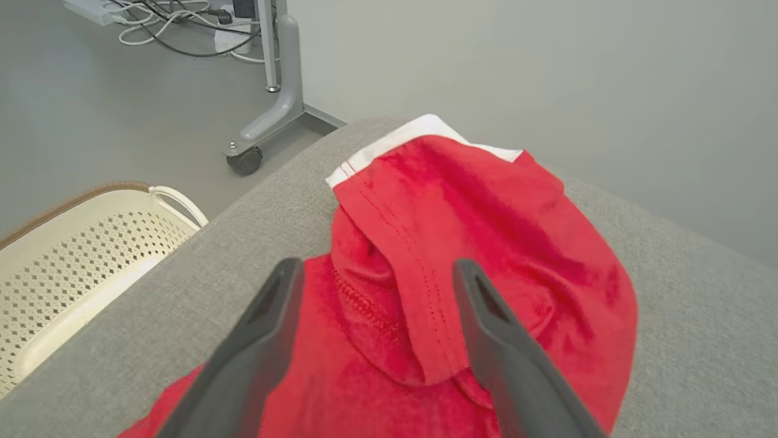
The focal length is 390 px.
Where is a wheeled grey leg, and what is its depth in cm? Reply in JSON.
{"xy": [242, 150], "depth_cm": 75.5}
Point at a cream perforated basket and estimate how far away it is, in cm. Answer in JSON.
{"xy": [24, 295], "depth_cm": 48.7}
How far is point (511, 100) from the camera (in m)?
0.56
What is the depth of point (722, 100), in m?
0.43
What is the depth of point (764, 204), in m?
0.47
